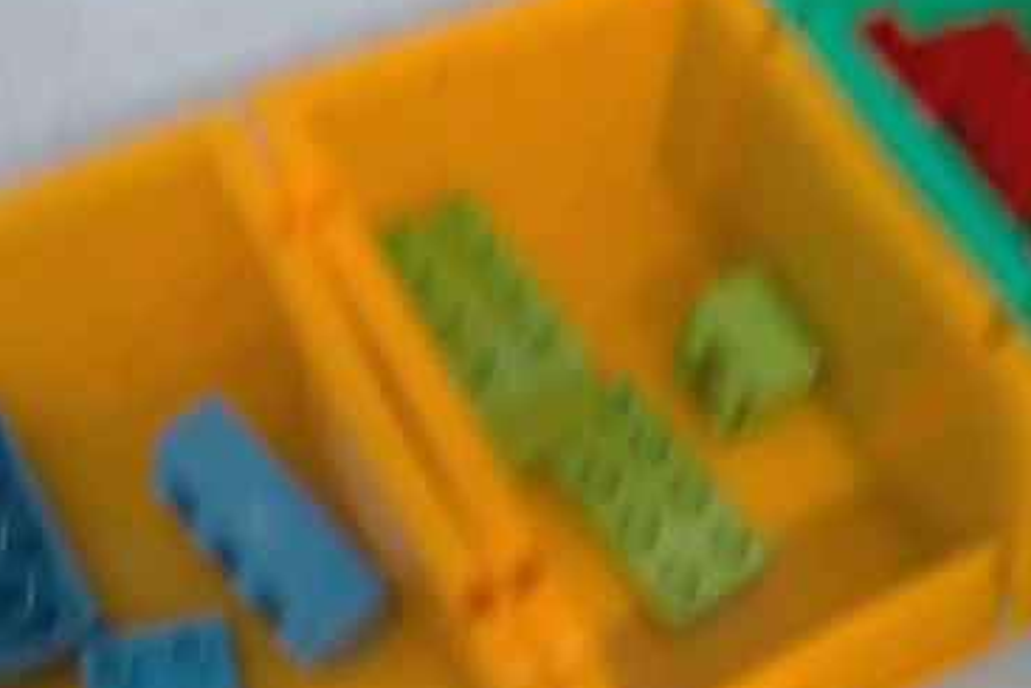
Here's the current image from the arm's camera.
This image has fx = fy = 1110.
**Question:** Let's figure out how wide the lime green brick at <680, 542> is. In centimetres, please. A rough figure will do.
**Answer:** Close to 3 centimetres.

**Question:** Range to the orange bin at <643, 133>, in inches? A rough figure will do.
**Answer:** Looks like 12 inches.

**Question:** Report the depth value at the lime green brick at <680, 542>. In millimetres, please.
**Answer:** Looks like 275 millimetres.

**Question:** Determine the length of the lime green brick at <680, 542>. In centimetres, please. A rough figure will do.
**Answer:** It measures roughly 5 centimetres.

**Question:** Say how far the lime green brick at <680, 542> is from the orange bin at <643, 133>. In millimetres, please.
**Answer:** Roughly 114 millimetres in a straight line.

